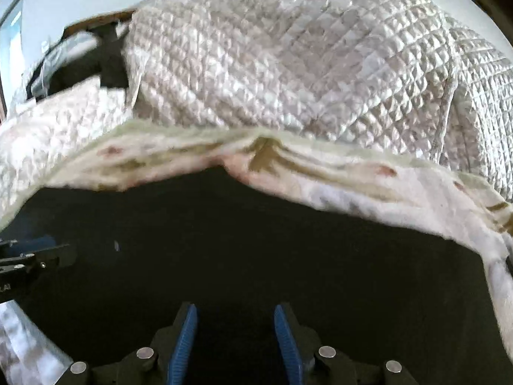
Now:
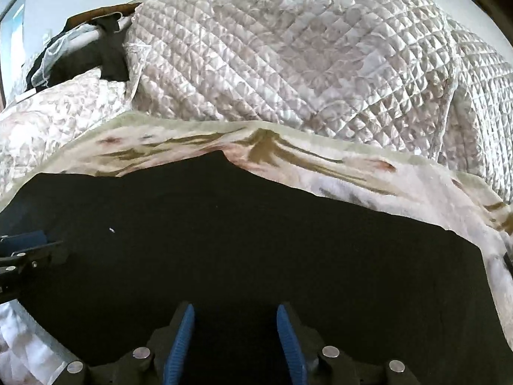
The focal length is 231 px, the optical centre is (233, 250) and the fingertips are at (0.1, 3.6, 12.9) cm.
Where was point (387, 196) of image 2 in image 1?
[388, 203]
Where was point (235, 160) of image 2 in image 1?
[236, 172]
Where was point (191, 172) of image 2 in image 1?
[191, 182]
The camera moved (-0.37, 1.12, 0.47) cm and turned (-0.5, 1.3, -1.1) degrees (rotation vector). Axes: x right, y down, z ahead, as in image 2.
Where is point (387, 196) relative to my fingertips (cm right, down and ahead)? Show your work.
In image 1: (388, 203)
Lens distortion: too large to triangulate
Depth by eye: about 23.5 cm
Right of the camera: about 19.1 cm
Down from the camera: about -6.7 cm
Offset = (right, down, depth) - fingertips = (19.1, -6.7, 23.5) - (0.1, 3.6, 12.9) = (19.0, -10.3, 10.6) cm
Would closing now pinch that exact spot? no
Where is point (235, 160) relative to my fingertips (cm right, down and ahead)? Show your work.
In image 1: (236, 172)
Lens distortion: small
With the camera's turn undone = (236, 172) rotated by (0.5, -1.3, 1.1) degrees = (232, 170)
Parallax in y = 170 - 160 = 10 px
Pixels from centre = 170 - 250 = -80 px
Depth = (focal length * move down - pixels from centre * move ahead) / parallax = (231 * 1.12 - (-80) * 0.47) / 10 = (258.72 - (-37.6)) / 10 = 296.32 / 10 = 29.6 cm
Right of the camera: about 0.3 cm
Down from the camera: about -12.2 cm
Offset = (right, down, depth) - fingertips = (0.3, -12.2, 29.6) - (0.1, 3.6, 12.9) = (0.2, -15.8, 16.7) cm
Would closing now pinch that exact spot? no
